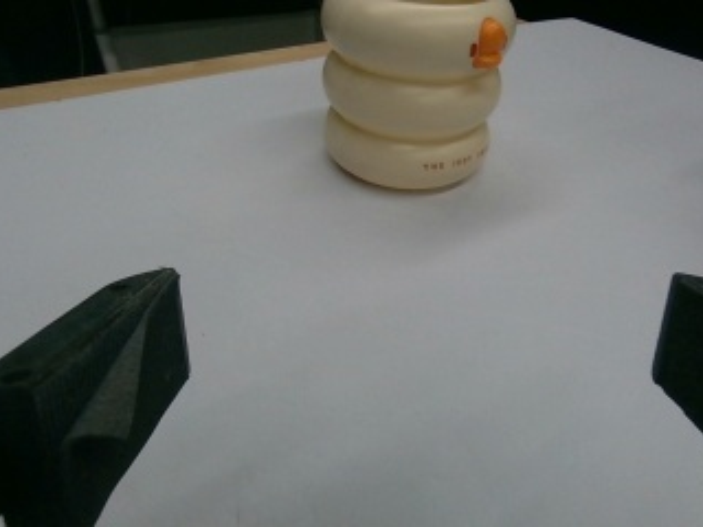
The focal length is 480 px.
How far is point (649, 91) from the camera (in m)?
0.436
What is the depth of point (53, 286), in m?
0.207
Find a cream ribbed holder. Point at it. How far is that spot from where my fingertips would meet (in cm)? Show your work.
Where the fingertips would meet: pixel (412, 295), depth ≈ 11.4 cm
Cream ribbed holder: pixel (411, 77), depth ≈ 23.5 cm
Forward = object depth − fingertip depth = 23.5 − 11.4 = 12.1 cm
Right of the fingertips ≈ 1.0 cm
Down from the fingertips ≈ -9.9 cm
Total distance = √(forward² + right² + down²) = √(12.1² + 1.0² + (-9.9)²) = 15.7 cm
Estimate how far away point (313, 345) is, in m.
0.193
